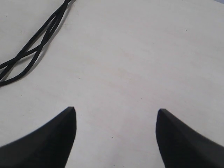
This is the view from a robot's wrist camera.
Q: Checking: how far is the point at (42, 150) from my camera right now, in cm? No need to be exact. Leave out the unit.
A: 7
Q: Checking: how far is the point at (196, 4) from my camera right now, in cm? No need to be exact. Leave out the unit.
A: 45
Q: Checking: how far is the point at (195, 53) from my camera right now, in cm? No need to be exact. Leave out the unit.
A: 37
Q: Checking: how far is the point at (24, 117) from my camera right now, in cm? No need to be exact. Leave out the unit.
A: 27
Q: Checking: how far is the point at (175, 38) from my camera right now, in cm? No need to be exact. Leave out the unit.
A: 38
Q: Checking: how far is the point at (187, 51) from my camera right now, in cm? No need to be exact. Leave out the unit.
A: 37
